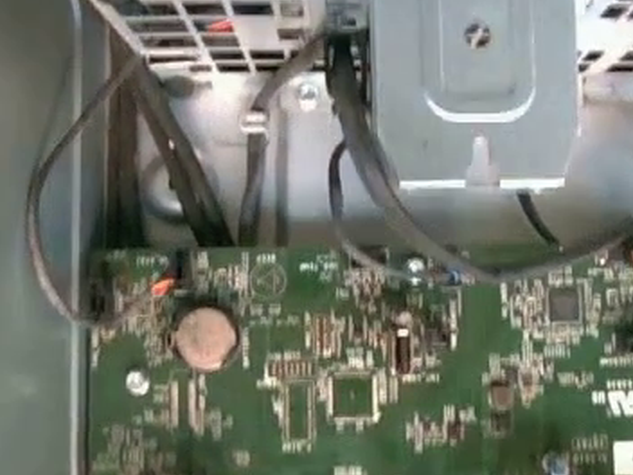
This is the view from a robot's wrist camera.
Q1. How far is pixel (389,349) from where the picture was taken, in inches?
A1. About 9.6 in

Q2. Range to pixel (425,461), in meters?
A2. About 0.240 m

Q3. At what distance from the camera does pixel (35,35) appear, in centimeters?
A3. About 21.6 cm

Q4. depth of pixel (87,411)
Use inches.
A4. About 9.7 in

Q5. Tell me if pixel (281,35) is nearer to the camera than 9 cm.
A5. No

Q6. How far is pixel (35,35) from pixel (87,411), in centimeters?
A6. About 12.2 cm

